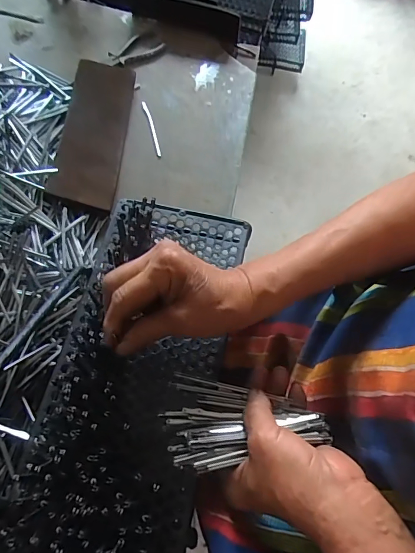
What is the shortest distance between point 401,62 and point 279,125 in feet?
1.903

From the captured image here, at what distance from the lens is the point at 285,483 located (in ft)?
0.852

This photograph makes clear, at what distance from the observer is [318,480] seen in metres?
0.256

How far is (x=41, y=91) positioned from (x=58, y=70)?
5.5 centimetres

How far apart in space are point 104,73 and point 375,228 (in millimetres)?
485

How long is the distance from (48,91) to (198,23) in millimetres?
279

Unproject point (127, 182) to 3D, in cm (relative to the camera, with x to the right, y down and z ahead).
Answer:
(-10.7, -12.6, 54.5)

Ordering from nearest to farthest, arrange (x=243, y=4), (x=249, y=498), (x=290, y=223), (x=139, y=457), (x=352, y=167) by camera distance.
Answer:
(x=249, y=498), (x=139, y=457), (x=243, y=4), (x=290, y=223), (x=352, y=167)

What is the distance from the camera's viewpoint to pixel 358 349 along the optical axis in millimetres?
342

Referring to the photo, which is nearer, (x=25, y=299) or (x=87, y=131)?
(x=25, y=299)

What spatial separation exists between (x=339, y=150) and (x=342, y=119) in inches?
5.22

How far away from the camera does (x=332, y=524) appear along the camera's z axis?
24.2 centimetres

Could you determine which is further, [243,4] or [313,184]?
[313,184]

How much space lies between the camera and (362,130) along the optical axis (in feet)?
4.435

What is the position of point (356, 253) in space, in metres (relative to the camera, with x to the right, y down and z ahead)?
(0.120, -0.019, 0.325)

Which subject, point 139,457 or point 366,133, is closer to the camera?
point 139,457

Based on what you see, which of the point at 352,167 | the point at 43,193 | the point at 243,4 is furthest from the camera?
the point at 352,167

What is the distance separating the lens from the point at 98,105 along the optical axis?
59.1 cm

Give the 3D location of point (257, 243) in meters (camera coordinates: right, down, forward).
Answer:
(0.140, -0.091, 1.128)

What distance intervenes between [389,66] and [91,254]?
1466mm

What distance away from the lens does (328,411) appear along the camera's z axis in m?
0.359

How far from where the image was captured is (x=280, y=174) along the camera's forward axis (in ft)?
4.019

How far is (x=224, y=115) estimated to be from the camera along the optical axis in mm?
616
